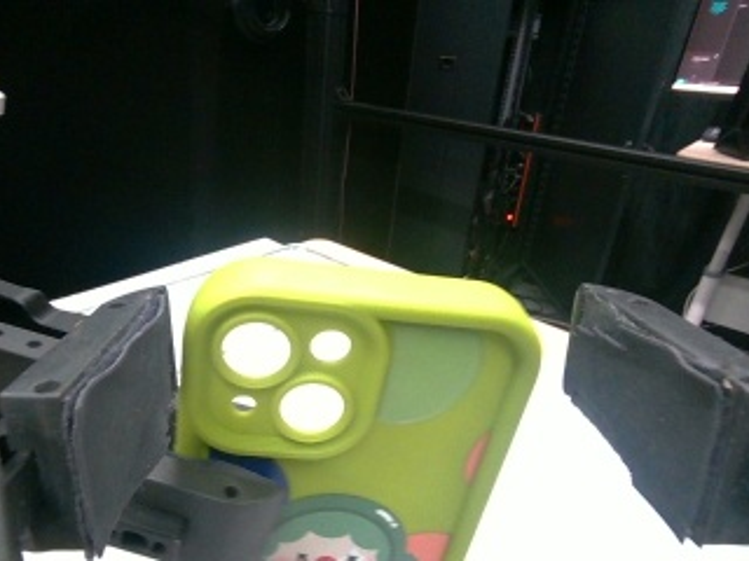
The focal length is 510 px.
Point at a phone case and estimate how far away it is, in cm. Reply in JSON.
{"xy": [359, 368], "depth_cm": 10.2}
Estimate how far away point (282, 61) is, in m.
1.104
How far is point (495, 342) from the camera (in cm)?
10.5
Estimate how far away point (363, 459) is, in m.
0.115
